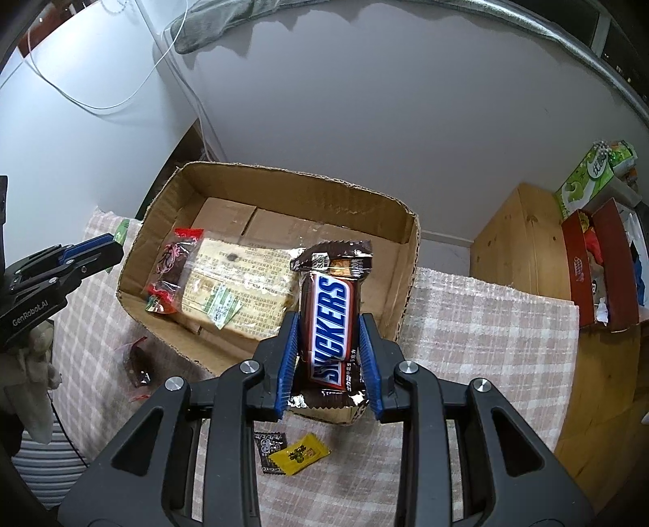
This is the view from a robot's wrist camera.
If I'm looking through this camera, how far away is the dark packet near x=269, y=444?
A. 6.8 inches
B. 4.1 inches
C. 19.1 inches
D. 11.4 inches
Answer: A. 6.8 inches
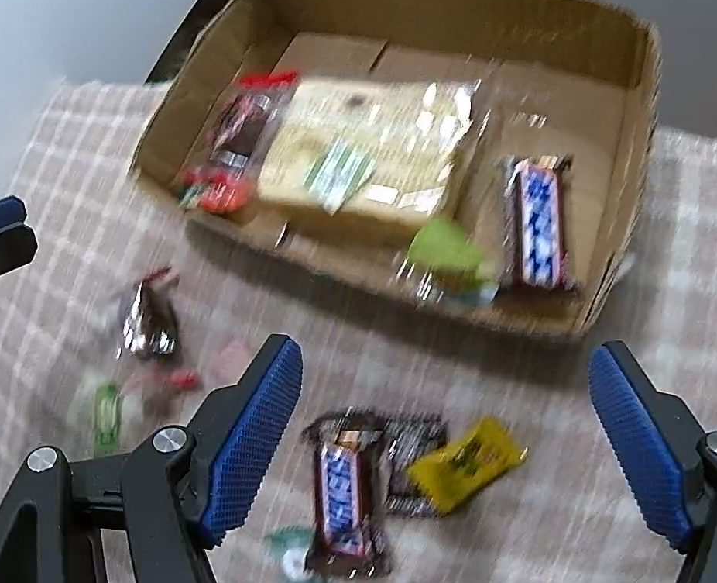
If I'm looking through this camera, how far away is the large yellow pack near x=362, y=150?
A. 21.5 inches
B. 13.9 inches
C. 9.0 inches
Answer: C. 9.0 inches
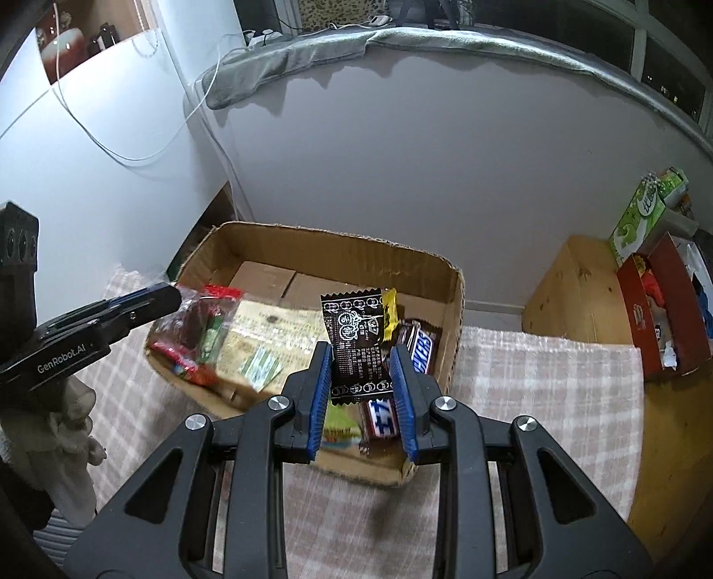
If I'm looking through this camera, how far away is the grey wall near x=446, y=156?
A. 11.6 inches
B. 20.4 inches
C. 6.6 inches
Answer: B. 20.4 inches
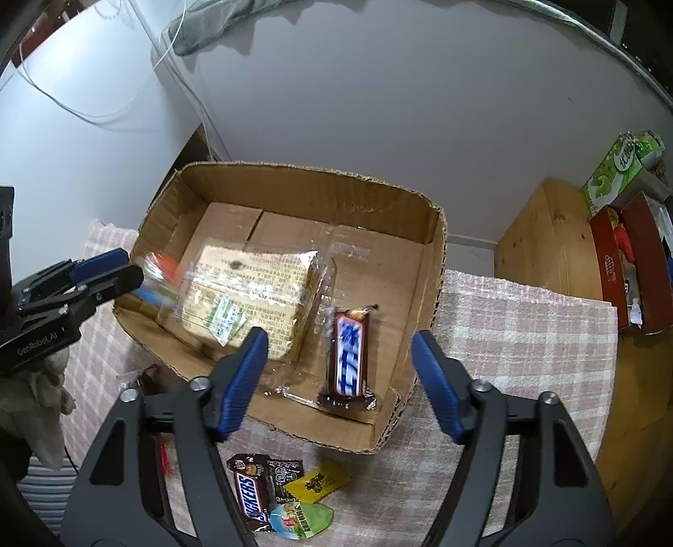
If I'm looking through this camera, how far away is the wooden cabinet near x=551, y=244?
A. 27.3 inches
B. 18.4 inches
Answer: B. 18.4 inches
